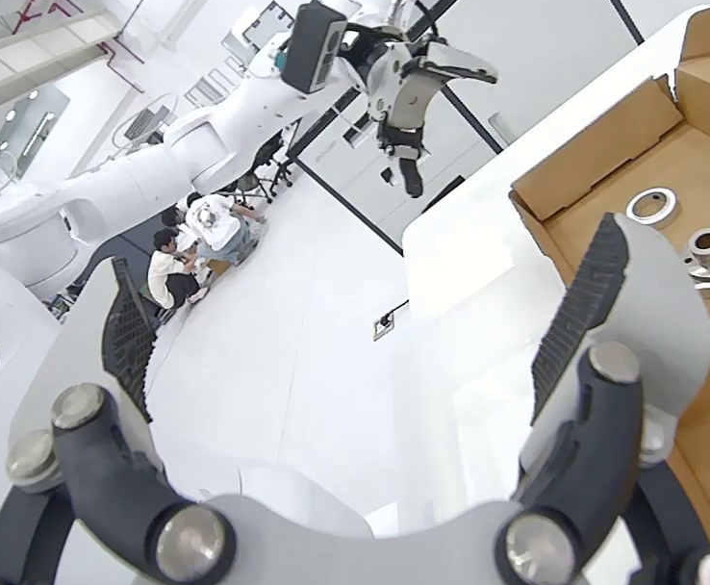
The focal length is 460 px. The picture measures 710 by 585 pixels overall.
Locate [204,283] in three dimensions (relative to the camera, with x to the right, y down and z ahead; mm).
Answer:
(-1627, -101, 4926)

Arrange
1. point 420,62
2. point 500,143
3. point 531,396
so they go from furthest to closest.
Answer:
point 500,143 → point 531,396 → point 420,62

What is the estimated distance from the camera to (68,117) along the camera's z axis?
550.7 cm

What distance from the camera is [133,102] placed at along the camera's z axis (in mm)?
5670

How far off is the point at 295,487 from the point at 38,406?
47.8cm

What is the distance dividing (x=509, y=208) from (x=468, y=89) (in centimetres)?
39.3

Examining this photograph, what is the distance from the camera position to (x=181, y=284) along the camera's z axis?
4930mm

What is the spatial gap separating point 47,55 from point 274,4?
268.3 cm

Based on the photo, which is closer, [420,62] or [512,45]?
[420,62]

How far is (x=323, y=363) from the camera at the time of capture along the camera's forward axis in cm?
244.1

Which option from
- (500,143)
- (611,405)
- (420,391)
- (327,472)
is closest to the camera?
(611,405)

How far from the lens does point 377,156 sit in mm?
1016

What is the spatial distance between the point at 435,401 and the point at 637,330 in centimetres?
49.7

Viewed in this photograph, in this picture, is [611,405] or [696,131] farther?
[696,131]

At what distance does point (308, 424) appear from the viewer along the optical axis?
7.291 feet

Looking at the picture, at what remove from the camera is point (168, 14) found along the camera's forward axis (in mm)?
5537

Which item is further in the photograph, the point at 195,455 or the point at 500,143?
the point at 500,143

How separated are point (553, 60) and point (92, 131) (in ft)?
20.35

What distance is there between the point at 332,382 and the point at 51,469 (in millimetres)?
2217

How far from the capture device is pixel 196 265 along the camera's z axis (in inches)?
189.70

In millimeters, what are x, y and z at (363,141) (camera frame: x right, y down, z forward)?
(4, -331, 995)

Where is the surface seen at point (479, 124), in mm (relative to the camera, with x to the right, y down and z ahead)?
(261, -365, 969)

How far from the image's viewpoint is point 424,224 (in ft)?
2.79
